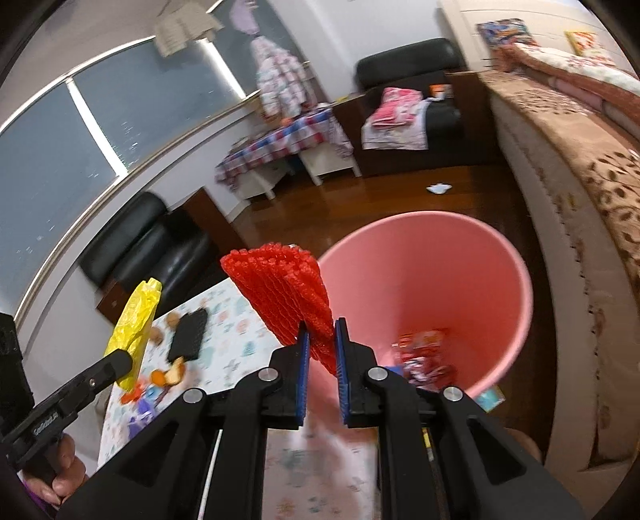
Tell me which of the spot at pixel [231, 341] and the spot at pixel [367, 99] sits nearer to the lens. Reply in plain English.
The spot at pixel [231, 341].
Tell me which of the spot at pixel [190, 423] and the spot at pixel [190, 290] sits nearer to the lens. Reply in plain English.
The spot at pixel [190, 423].
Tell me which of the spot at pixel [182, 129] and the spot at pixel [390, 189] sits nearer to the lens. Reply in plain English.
The spot at pixel [390, 189].
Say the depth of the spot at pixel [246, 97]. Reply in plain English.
2.23 m from the camera.
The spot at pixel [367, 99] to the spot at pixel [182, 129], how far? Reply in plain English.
About 1.63 m, straight-line.
